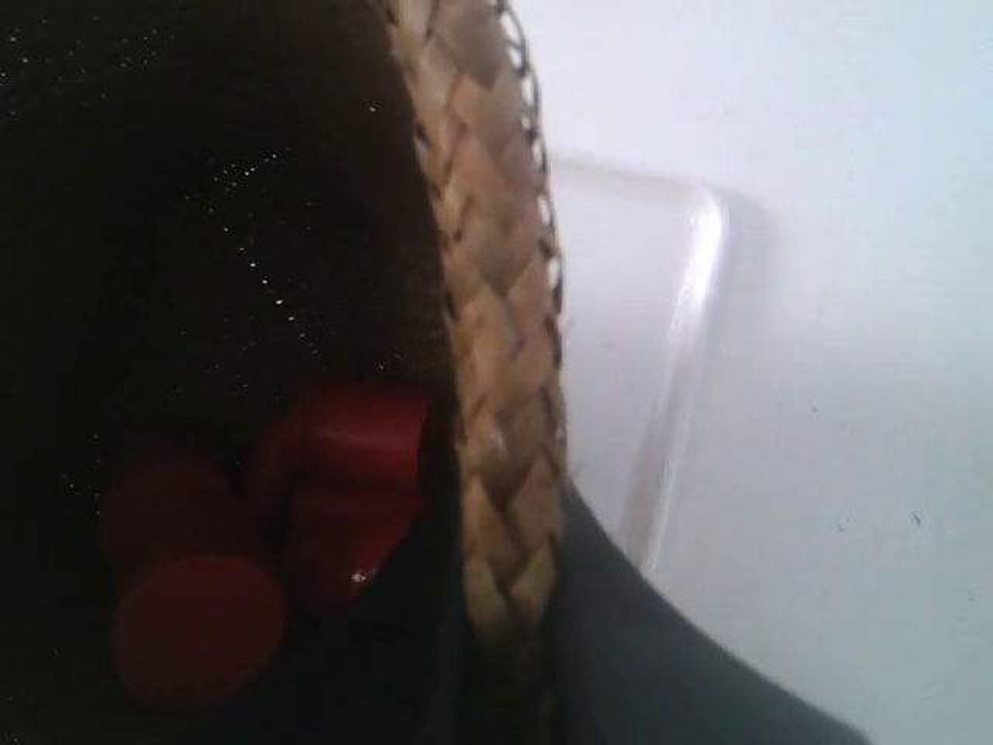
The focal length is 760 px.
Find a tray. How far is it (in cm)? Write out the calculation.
Pixel: (683, 311)
Edges: (639, 176), (659, 553)
Apparent span = sqrt((659 - 639)^2 + (553 - 176)^2) = 378 px
True span: about 20.2 cm
Depth = focal length * true span / apparent span = 760 * 20.2 / 378 = 40.6 cm
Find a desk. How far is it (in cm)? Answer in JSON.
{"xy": [869, 233], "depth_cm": 40.2}
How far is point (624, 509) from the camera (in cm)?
35.7
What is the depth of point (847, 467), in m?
0.358
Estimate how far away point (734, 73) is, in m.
0.447
